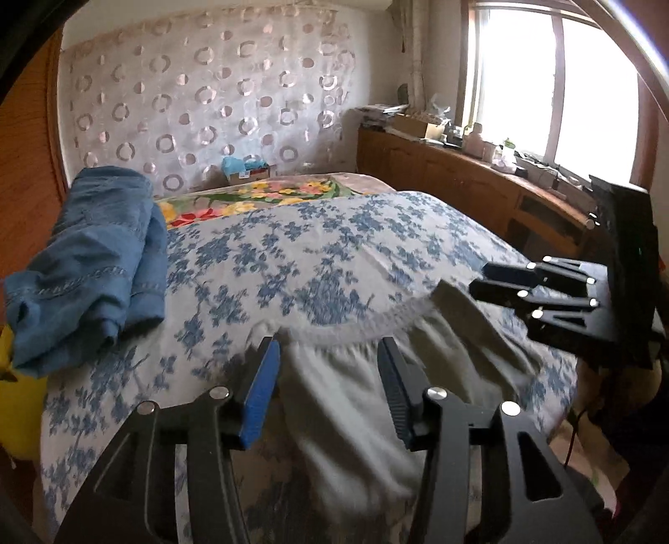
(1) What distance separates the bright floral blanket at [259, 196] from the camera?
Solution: Roughly 103.9 centimetres
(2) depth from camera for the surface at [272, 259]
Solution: Roughly 29.0 centimetres
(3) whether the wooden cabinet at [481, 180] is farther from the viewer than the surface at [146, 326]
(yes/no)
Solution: Yes
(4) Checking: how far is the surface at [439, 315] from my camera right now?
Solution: Roughly 20.9 centimetres
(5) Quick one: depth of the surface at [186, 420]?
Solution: Roughly 6.5 centimetres
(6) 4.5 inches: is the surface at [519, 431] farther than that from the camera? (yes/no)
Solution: No
